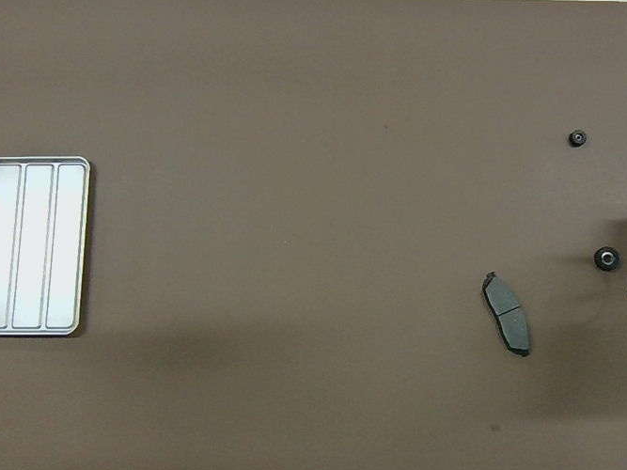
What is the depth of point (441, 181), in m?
0.89
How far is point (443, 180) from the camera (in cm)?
89.3
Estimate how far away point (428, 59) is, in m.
0.92
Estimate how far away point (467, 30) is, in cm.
92.5
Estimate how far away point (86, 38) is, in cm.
91.9
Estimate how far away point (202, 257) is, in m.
0.88
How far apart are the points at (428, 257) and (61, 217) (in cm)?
50.4
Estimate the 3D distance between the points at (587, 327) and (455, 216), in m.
0.23
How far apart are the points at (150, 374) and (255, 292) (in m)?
0.17
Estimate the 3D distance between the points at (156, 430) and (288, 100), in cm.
48.1
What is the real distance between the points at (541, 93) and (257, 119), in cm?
40.4
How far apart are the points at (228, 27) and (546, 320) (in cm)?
60.9
